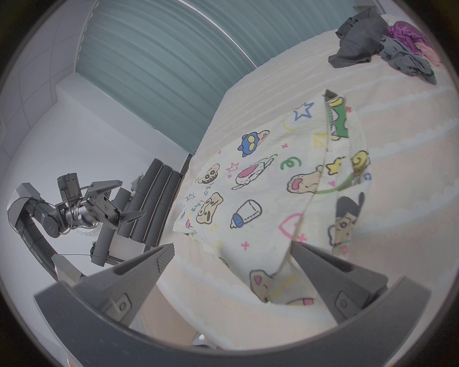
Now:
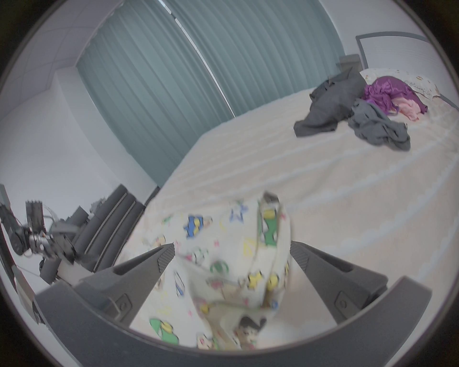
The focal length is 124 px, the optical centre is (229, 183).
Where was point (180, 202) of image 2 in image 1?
[222, 146]
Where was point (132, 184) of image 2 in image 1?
[166, 156]
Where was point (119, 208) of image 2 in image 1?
[159, 180]
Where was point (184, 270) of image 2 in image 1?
[252, 180]
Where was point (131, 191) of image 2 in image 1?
[166, 163]
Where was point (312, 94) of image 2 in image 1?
[338, 31]
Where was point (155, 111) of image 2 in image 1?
[174, 81]
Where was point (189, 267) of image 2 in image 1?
[256, 175]
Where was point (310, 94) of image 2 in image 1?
[336, 32]
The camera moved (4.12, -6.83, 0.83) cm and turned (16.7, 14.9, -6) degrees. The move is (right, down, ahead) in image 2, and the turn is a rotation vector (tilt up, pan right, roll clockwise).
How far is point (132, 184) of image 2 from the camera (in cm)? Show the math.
Match in image 1: (166, 156)
Lens distortion: too large to triangulate
Depth ≈ 162.7 cm
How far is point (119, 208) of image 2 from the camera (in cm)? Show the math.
Match in image 1: (159, 180)
Lens distortion: too large to triangulate
Depth ≈ 131.2 cm
